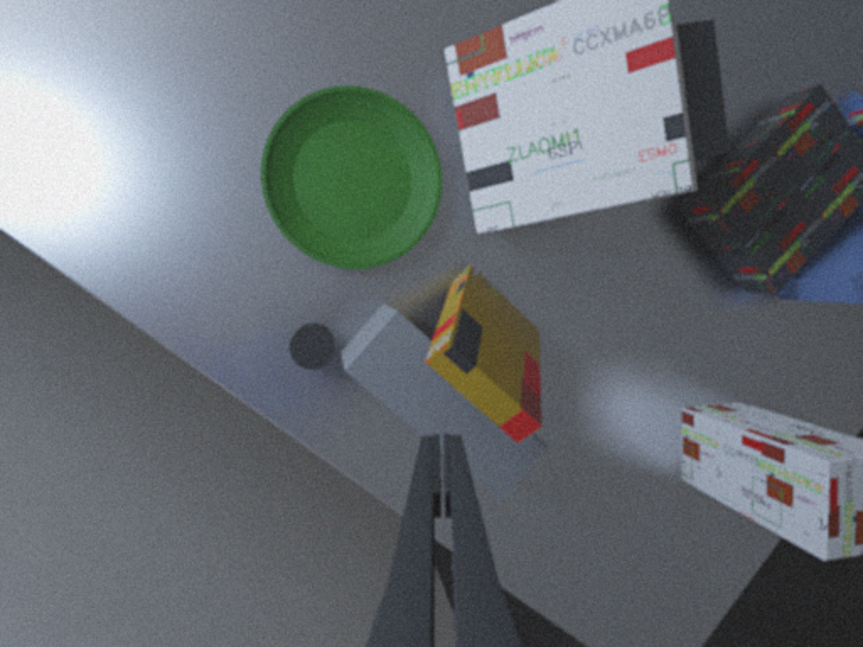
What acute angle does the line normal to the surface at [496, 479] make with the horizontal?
90 deg

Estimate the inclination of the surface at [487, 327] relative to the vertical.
30 deg

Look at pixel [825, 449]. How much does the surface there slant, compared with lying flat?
90 deg

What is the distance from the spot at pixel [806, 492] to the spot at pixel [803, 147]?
28 centimetres

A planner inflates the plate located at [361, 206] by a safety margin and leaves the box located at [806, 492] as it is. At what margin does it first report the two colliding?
28 centimetres

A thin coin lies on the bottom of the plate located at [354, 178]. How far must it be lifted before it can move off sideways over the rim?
1 centimetre

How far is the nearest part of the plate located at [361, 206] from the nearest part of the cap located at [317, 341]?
5 centimetres

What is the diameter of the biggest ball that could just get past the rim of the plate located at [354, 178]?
13 centimetres

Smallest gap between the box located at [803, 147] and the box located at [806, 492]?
10 centimetres

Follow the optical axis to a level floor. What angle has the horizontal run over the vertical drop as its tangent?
12 deg

